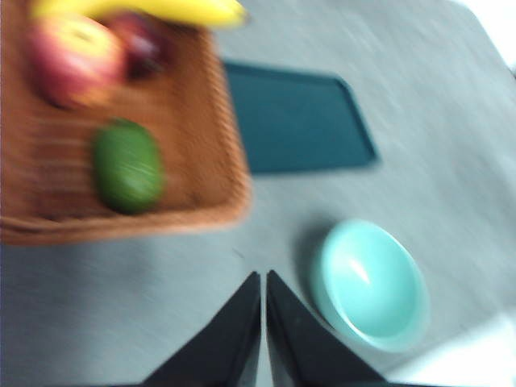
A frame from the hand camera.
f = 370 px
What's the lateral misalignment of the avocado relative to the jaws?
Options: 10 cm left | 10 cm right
10 cm left
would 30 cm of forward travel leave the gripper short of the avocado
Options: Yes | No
No
